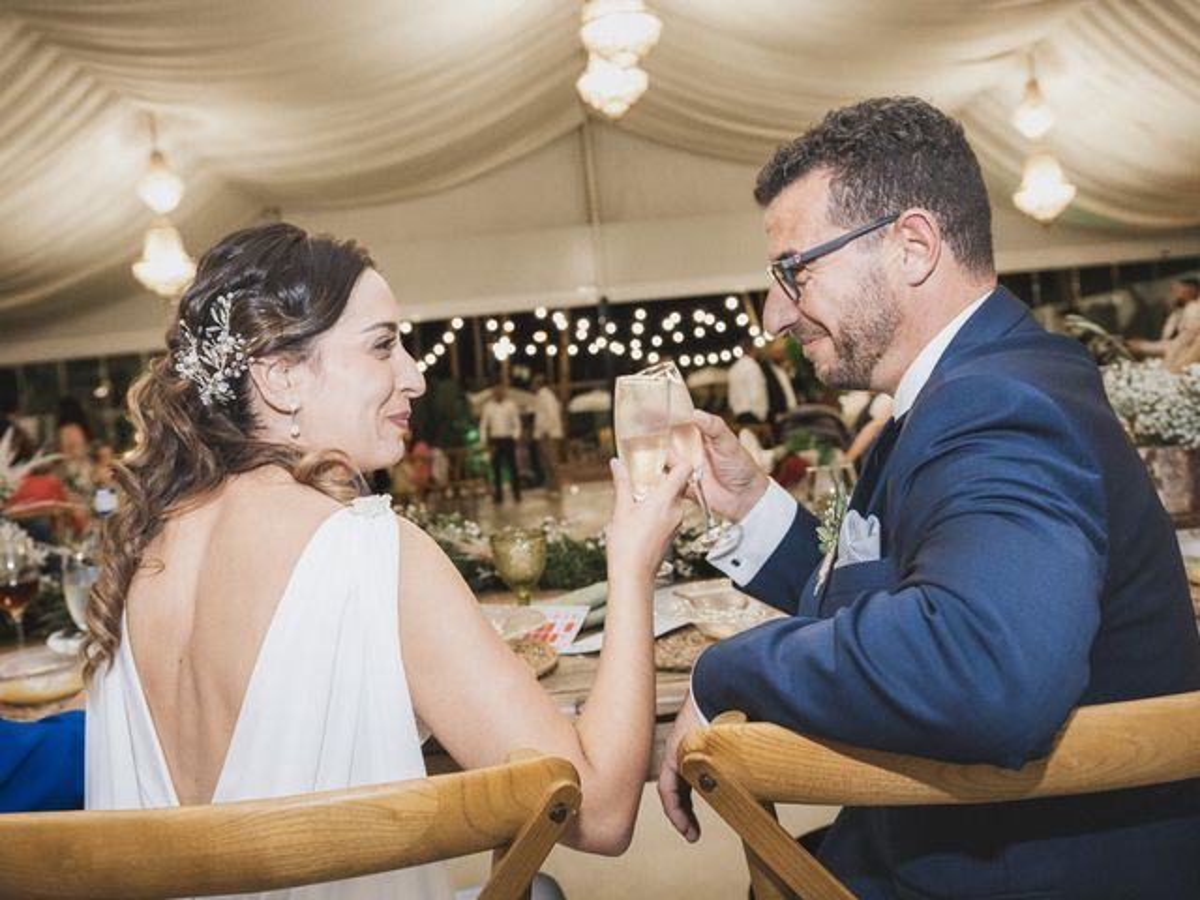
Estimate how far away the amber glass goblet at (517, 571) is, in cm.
225.8
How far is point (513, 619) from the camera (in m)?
2.03
